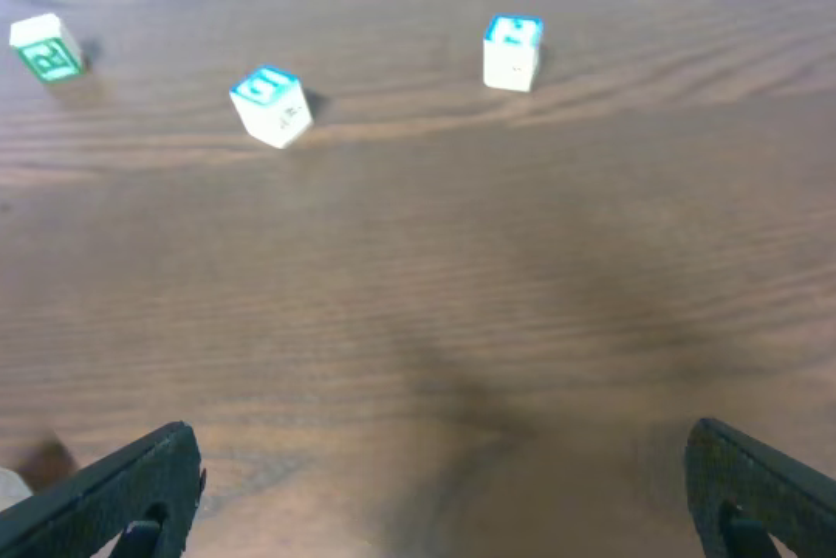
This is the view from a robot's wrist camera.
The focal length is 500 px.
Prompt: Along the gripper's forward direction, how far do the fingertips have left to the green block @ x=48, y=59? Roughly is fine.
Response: 12in

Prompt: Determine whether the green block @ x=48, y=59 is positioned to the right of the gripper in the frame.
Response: no

